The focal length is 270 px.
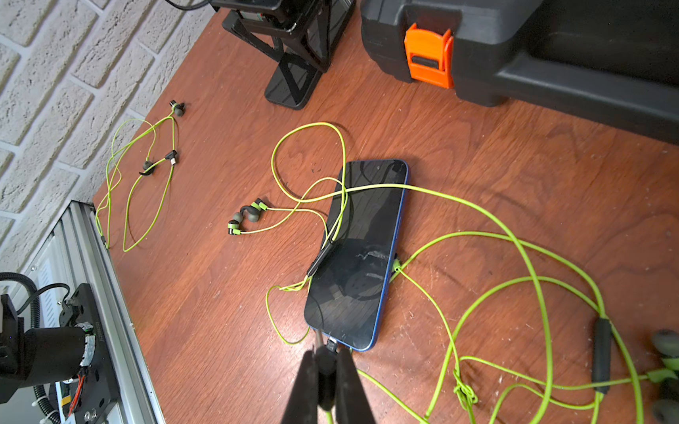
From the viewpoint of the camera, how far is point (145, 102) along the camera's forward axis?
0.51 m

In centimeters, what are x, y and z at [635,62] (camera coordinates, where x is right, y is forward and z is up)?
(16.8, 16.0, 7.9)

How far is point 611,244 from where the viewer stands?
16.8cm

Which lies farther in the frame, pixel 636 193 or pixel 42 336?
pixel 42 336

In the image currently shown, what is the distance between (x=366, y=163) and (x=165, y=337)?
0.30m

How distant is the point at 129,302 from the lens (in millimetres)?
352

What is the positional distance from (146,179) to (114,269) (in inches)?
5.34

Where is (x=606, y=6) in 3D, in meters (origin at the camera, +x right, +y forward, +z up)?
(0.145, 0.153, 0.104)

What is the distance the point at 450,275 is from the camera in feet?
0.65

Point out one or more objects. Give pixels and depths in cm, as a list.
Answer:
- earphone plug [326, 367]: 8.1 cm
- blue-rimmed phone [360, 261]: 21.7 cm

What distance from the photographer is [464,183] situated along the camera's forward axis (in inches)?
8.36

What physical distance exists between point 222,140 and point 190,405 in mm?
289

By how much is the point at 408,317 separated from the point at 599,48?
7.83 inches

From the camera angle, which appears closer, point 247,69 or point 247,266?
point 247,266

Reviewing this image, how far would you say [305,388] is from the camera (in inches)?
2.72

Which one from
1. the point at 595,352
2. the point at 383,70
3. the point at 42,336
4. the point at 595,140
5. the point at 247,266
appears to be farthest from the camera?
the point at 42,336

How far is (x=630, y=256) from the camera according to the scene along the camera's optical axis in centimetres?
16.4

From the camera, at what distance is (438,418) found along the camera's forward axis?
18.0 cm
